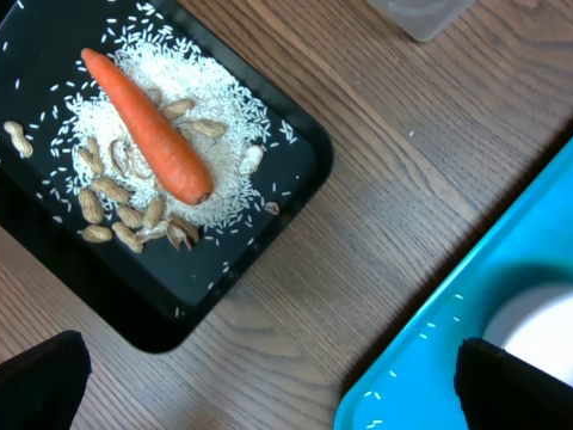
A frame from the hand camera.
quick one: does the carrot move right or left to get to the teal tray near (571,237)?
Right
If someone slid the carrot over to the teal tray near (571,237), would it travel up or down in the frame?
Down
